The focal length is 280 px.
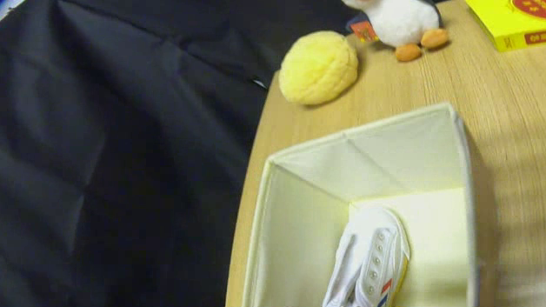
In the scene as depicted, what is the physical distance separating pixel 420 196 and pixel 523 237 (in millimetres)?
136

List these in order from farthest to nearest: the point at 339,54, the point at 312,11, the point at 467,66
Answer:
the point at 312,11, the point at 339,54, the point at 467,66

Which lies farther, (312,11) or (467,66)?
(312,11)

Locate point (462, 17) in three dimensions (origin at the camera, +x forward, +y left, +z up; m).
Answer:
(0.397, -0.326, 0.320)

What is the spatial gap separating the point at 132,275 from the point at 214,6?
3.254 feet

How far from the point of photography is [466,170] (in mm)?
141

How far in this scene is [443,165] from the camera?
23.4cm

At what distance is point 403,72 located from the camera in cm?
44.3

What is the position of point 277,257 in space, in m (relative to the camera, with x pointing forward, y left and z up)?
(0.252, -0.002, -0.111)

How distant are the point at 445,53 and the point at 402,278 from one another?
0.41 metres

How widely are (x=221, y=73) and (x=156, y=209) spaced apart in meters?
0.56

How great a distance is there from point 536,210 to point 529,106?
6.34 inches

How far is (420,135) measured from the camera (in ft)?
0.66

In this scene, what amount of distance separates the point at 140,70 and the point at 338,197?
0.85m

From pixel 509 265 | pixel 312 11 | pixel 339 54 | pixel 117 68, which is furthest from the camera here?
pixel 117 68

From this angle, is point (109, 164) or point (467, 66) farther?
point (109, 164)

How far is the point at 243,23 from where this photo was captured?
2.745ft

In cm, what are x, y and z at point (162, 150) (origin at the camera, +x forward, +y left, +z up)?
(92.8, 38.0, 2.3)

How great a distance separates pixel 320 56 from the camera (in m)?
0.47

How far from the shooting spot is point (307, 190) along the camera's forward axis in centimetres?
30.5

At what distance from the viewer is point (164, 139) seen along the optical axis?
3.102 ft

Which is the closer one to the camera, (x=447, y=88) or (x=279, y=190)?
(x=279, y=190)

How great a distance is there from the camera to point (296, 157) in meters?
0.27
